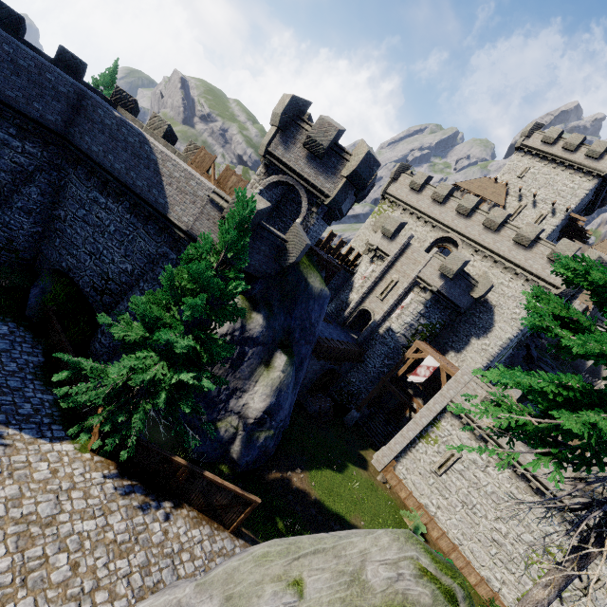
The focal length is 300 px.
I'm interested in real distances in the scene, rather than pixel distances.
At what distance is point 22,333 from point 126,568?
38.7 feet

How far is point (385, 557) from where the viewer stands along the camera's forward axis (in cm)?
569

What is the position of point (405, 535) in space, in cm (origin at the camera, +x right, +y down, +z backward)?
(199, 454, -594)

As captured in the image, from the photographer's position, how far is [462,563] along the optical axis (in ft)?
67.4

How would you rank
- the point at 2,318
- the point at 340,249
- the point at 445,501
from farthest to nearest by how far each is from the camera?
1. the point at 340,249
2. the point at 445,501
3. the point at 2,318

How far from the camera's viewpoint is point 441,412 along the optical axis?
23.0 m

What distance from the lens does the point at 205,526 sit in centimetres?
1123

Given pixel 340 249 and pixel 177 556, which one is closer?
pixel 177 556

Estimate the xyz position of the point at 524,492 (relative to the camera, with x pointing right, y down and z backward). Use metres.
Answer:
(14.29, 12.21, -19.58)

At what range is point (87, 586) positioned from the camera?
7422 mm

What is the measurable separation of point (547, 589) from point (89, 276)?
69.2 feet

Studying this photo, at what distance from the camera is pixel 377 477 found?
76.6ft

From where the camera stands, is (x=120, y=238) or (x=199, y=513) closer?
(x=199, y=513)

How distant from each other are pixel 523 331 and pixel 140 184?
3078 centimetres

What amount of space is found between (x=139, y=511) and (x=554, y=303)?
12821 millimetres

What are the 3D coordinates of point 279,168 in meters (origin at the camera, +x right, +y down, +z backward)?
(-1.48, -8.25, -18.52)

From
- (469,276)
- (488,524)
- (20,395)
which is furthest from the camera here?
(469,276)

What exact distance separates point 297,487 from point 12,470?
1339cm

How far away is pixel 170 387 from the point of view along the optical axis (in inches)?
396

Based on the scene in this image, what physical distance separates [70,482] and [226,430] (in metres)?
7.23

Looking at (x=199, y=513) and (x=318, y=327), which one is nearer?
(x=199, y=513)

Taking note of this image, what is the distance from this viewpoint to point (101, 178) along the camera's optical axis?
1584 centimetres

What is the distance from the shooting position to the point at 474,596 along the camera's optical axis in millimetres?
19422
